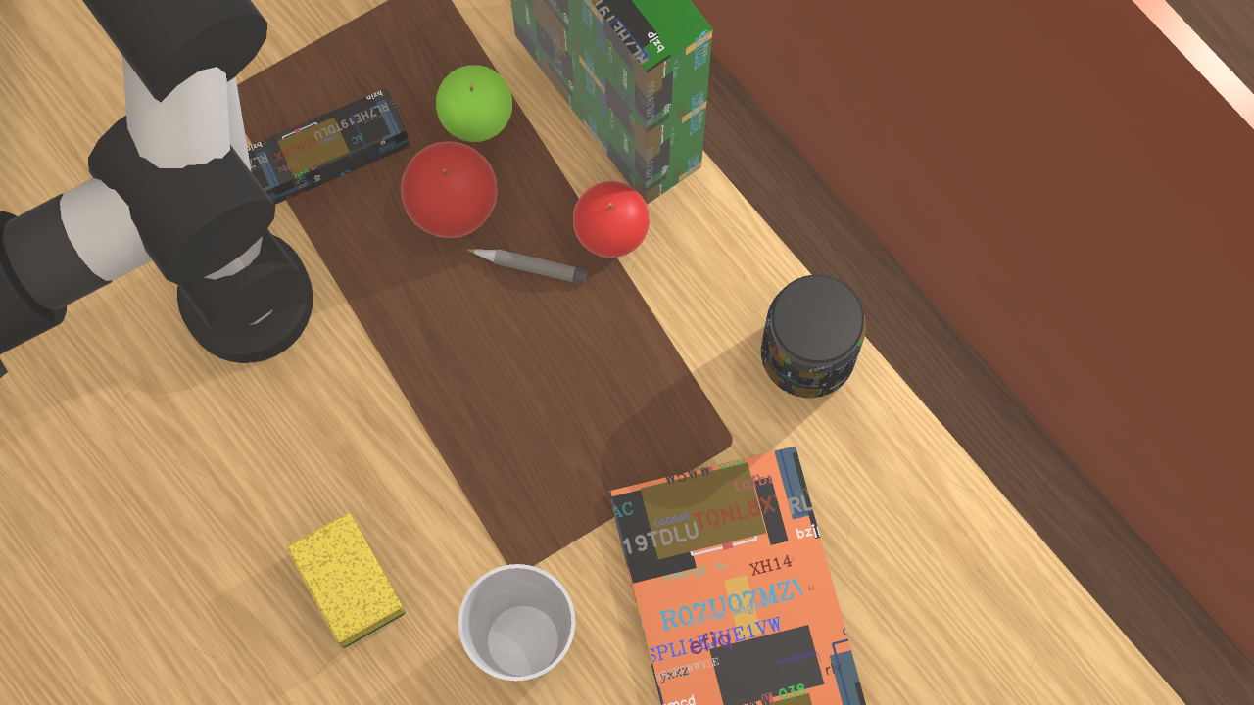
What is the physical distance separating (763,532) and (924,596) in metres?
0.139

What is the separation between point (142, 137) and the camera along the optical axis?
140.8 centimetres

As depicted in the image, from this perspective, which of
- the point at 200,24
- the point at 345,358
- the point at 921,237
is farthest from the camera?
the point at 921,237

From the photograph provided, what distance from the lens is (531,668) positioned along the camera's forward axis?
1.826m

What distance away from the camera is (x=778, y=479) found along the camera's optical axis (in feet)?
6.095

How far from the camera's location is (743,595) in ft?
6.013

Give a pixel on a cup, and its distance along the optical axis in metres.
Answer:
[516, 622], 1.835 metres

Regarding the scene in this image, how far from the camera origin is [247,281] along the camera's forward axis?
5.729ft

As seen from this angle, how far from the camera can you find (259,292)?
1.772 m

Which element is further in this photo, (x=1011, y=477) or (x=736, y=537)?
(x=1011, y=477)

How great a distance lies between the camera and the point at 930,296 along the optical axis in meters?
2.767

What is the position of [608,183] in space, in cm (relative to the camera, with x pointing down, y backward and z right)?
(-13.9, -188.5, -1.5)

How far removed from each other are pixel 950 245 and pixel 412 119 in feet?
2.742

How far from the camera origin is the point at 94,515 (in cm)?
186.4

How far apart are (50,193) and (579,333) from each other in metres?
0.465

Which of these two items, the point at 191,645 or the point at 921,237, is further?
the point at 921,237

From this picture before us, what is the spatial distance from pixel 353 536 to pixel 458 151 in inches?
12.79

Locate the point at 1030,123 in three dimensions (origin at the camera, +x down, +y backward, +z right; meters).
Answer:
(-0.215, -2.156, 0.379)

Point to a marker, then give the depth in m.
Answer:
(533, 264), 1.904 m
